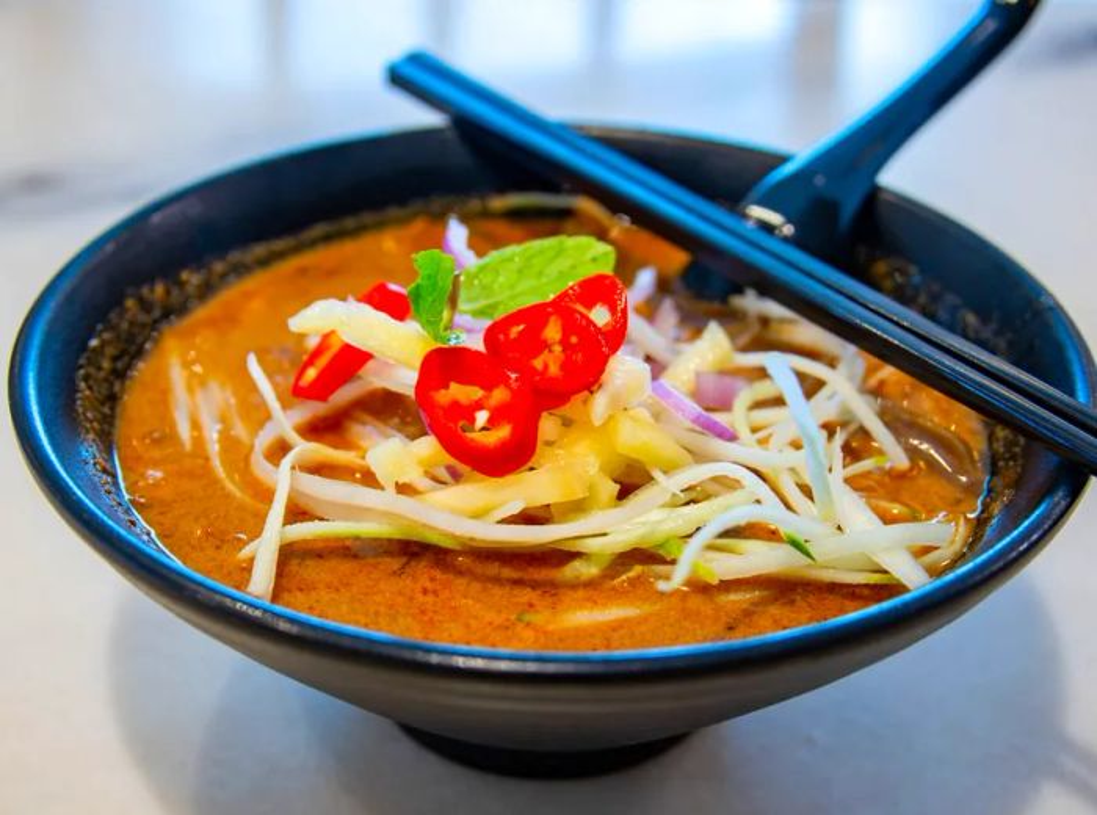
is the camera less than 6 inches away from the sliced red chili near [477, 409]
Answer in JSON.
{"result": false}

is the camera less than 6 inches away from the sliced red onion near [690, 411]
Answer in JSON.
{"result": false}

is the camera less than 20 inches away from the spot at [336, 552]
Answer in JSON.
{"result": true}

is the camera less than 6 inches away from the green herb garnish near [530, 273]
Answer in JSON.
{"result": false}

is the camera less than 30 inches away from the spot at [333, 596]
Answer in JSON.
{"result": true}

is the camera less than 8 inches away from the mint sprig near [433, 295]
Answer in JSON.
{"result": false}

